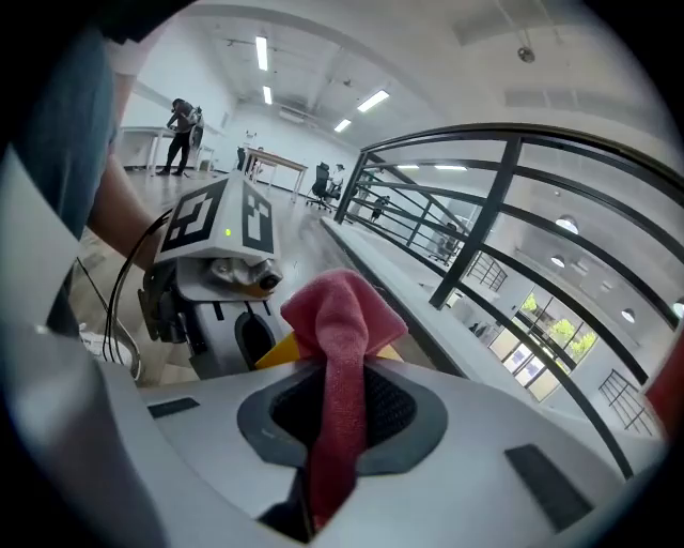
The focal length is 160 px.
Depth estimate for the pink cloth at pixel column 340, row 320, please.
~9.3 centimetres
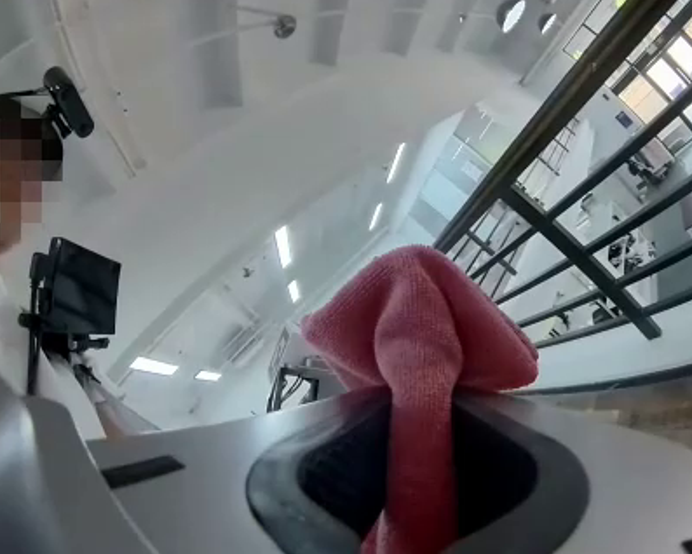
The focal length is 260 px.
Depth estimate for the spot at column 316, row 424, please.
~7.8 centimetres
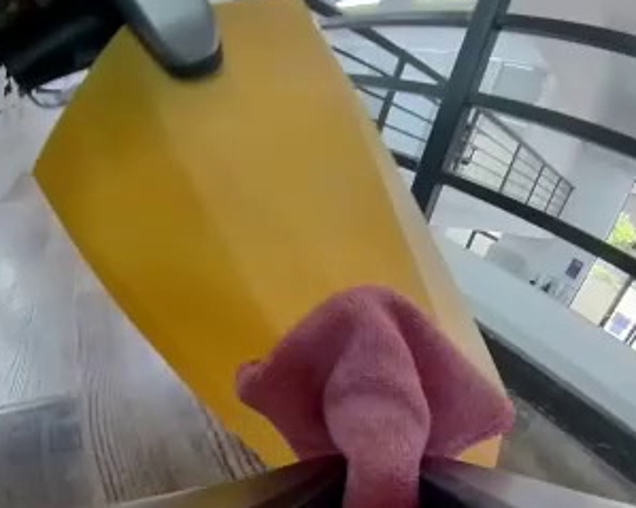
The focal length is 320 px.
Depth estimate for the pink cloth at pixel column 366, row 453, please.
~8.0 centimetres
